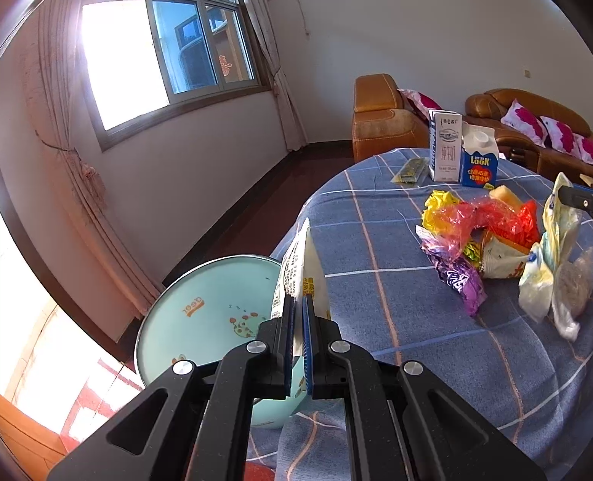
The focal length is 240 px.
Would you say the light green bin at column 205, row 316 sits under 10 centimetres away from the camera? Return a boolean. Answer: False
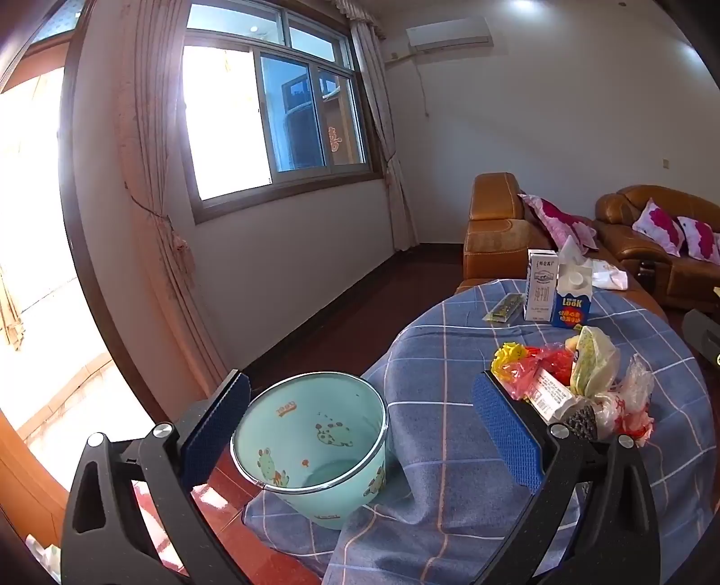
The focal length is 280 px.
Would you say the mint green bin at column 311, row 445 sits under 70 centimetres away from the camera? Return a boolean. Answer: True
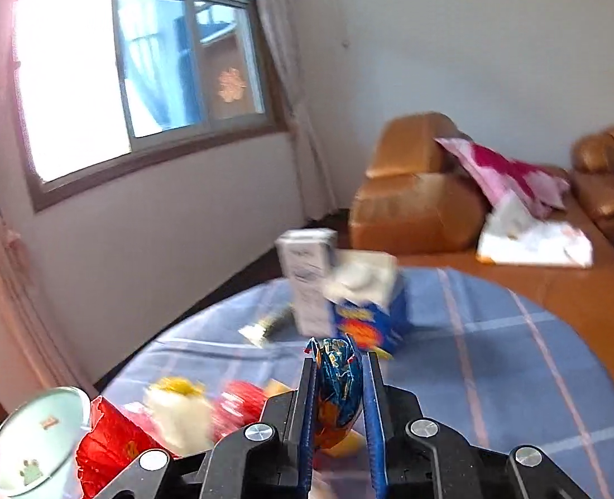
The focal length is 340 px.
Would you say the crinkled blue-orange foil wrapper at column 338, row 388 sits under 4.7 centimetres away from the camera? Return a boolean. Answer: False
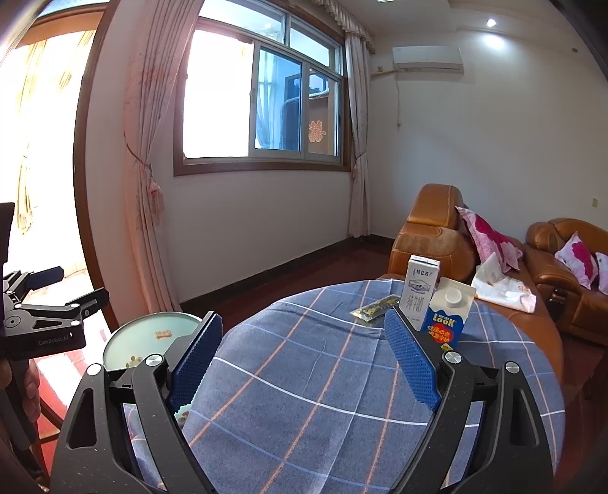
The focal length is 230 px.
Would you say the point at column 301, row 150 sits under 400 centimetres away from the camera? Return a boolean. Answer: True
